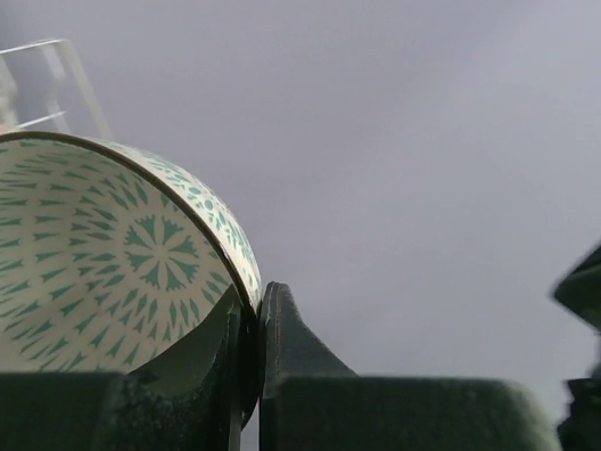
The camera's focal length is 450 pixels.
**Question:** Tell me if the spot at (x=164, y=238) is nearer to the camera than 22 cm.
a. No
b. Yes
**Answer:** b

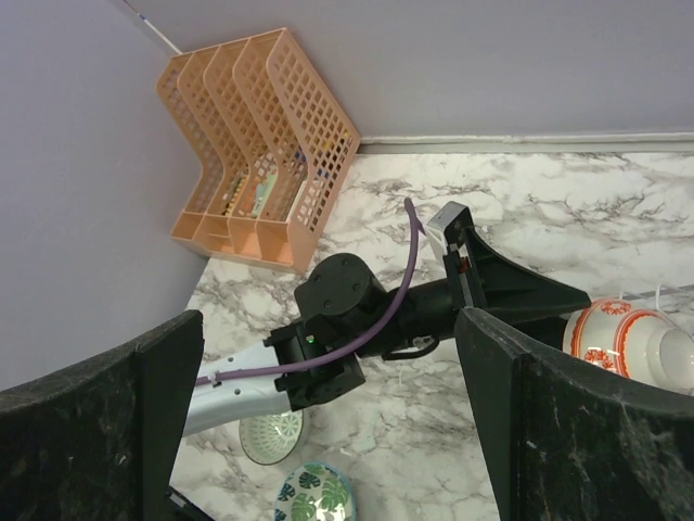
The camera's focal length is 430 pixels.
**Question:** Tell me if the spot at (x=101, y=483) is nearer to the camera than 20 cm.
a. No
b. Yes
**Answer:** b

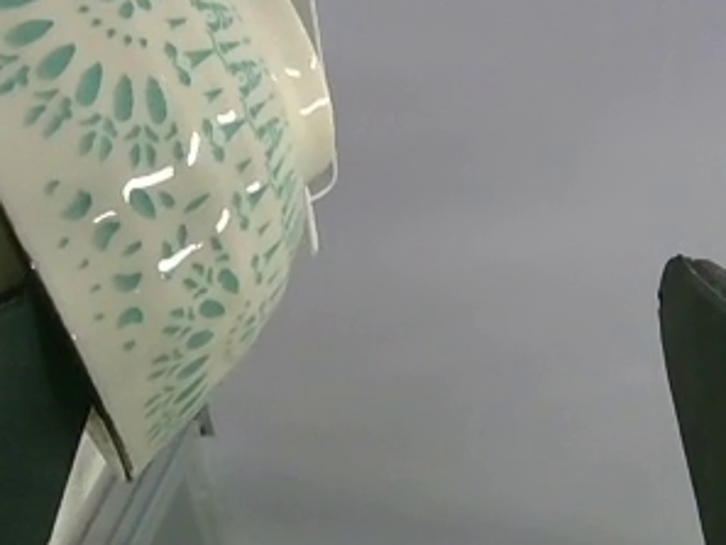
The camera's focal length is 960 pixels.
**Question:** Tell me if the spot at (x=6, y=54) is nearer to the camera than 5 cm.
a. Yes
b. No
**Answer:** b

